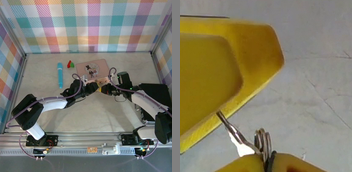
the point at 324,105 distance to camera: 26.3 cm
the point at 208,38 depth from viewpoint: 8.0 cm
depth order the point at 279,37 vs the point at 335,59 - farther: the point at 279,37
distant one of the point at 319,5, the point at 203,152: the point at 203,152
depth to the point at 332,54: 25.6 cm
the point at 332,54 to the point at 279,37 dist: 6.3 cm
